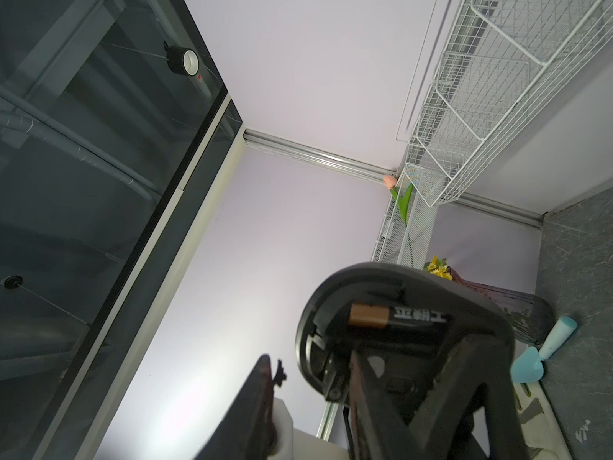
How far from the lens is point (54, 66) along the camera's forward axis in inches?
66.34

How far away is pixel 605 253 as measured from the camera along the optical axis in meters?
0.469

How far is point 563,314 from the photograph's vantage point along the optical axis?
523 mm

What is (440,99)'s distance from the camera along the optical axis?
1.612 feet

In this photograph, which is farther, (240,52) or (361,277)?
(240,52)

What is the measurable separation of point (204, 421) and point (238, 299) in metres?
0.294

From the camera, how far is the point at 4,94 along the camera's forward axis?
59.15 inches

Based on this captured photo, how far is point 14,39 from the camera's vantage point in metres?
1.504

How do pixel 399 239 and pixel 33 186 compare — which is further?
pixel 33 186

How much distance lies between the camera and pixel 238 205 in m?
0.863

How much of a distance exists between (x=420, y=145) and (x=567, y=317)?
16.91 inches

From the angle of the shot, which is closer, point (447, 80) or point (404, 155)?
point (447, 80)

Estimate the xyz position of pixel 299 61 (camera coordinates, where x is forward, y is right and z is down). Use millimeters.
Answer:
(560, -14, -347)

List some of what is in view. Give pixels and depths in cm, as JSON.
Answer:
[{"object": "wireless mouse receiver", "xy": [331, 384], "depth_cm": 10.1}, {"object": "battery", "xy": [397, 317], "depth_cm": 10.2}]

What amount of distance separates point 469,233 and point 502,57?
0.459 meters

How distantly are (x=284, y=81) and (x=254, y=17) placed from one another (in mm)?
143

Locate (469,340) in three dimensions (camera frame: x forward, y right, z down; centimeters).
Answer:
(10.0, 6.3, 4.0)

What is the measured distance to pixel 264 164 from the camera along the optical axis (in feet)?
2.944
